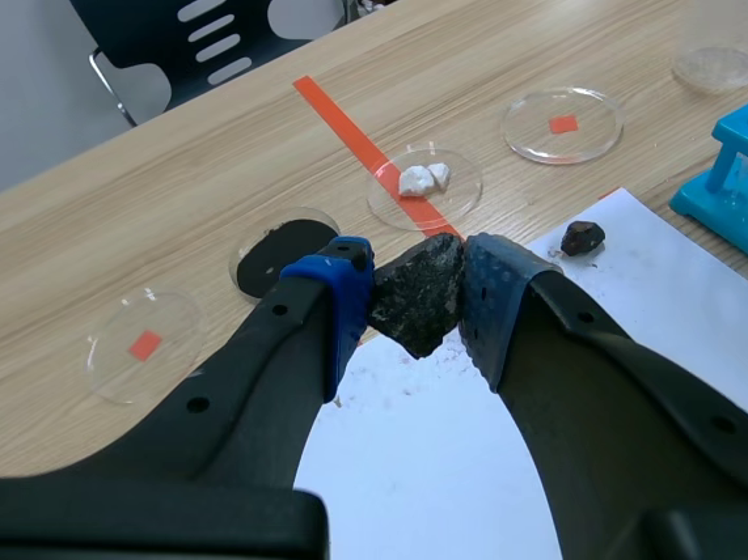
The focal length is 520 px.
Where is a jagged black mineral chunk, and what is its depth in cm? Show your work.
Pixel: (413, 312)
Endpoints: (372, 292), (461, 298)
Span in the image = sqrt((461 - 372)^2 + (298 - 292)^2) = 89 px
Physical span ≈ 2.3 cm
Depth = focal length * physical span / span in the image = 520 * 2.3 / 89 = 13.4 cm
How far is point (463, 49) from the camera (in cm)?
51.6
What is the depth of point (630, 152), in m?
0.383
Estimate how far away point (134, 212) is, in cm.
46.3
